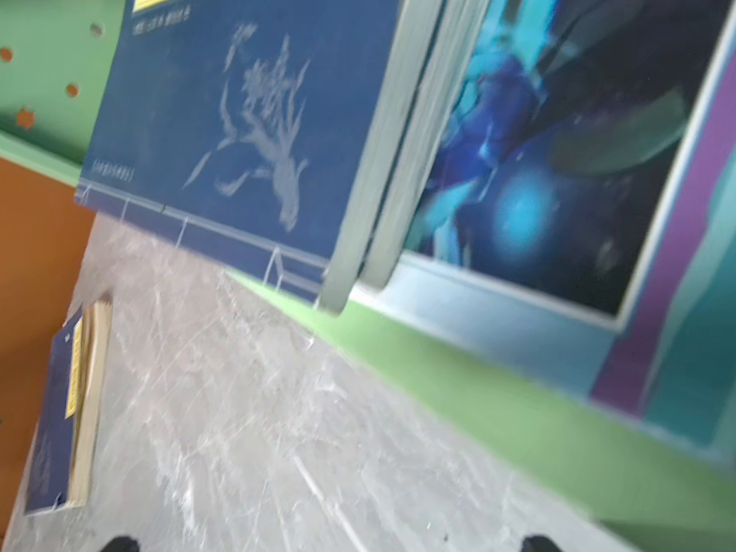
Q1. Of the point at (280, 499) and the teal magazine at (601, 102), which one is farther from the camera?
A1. point at (280, 499)

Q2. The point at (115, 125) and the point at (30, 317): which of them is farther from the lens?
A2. point at (30, 317)

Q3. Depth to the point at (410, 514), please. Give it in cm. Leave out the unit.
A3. 26

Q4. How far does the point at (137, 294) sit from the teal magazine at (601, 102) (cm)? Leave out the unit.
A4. 49

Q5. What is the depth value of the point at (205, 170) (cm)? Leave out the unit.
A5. 17

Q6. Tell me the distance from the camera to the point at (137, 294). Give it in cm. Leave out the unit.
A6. 50

